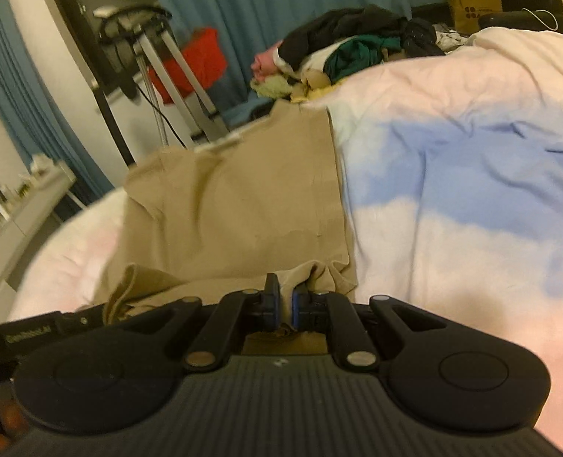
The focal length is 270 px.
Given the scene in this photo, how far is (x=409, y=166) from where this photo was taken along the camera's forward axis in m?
0.20

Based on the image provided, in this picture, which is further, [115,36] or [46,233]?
[46,233]

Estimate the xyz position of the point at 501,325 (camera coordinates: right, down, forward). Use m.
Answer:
(0.110, 0.051, 0.099)

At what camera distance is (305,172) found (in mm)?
214

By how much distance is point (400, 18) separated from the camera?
2.286 ft

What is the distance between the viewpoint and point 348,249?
16.5 cm

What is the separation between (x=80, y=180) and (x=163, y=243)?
64.41 inches

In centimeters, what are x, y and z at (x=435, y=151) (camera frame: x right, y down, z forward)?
(12.9, -6.3, 19.8)

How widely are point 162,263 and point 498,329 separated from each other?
238 mm

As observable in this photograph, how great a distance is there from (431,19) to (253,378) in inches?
61.56

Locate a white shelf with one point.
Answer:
[29,203]

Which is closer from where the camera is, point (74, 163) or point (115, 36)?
point (115, 36)

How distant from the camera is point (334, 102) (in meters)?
0.31

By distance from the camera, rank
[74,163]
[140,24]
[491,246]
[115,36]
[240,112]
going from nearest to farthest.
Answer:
[491,246]
[115,36]
[140,24]
[240,112]
[74,163]

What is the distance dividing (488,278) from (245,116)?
41.60 inches

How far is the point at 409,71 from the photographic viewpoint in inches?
11.26

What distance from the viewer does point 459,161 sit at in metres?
0.18

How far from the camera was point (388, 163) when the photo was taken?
8.23 inches
